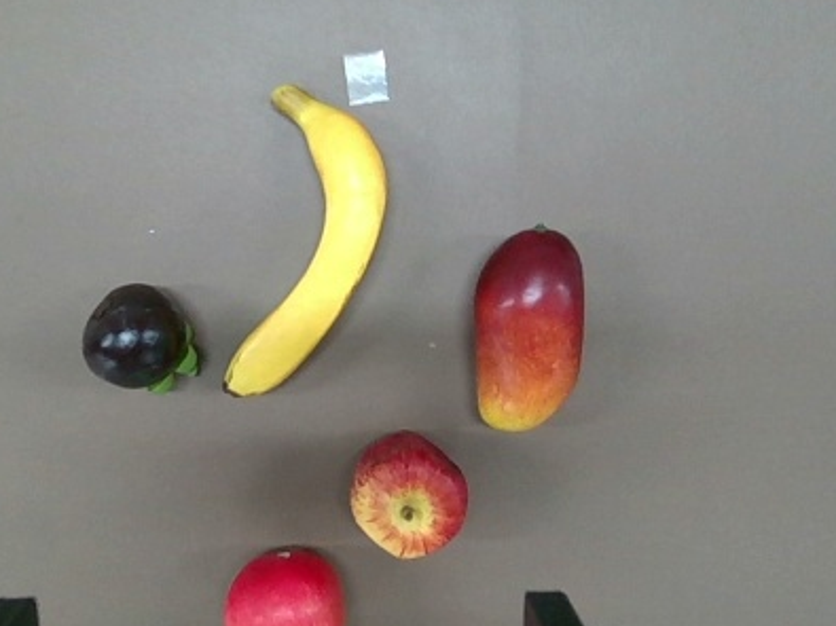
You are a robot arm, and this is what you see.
Would a small move of the gripper to the camera's left take it farther from the red apple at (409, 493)? Answer in JSON.
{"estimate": "yes"}
To bring the red apple within the gripper's grasp, should the gripper travel toward the camera image's left side? Answer in JSON.
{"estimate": "no"}
